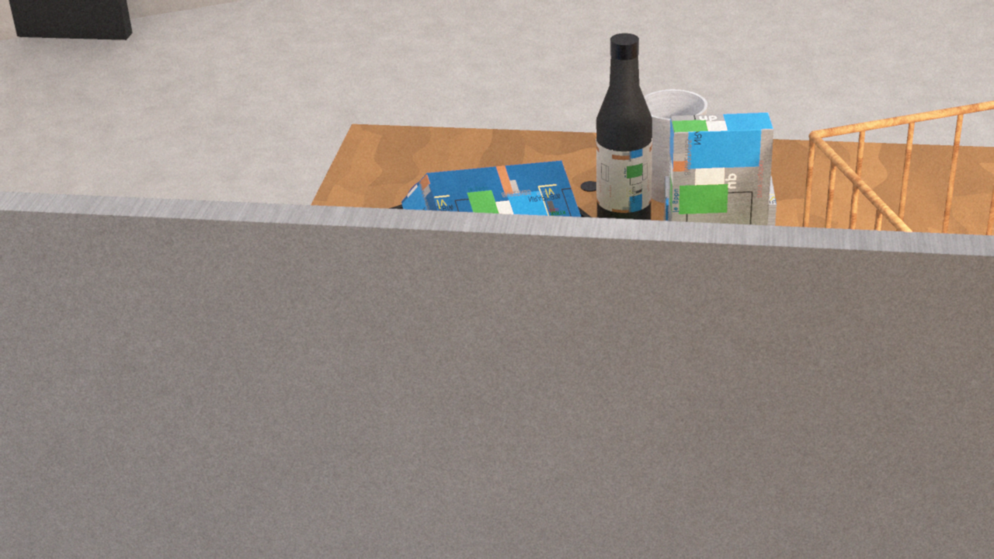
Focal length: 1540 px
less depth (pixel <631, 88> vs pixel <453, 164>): pixel <631, 88>
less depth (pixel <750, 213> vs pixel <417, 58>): pixel <750, 213>
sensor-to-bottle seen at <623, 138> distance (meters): 1.6
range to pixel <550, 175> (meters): 1.6
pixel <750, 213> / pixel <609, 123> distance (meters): 0.2
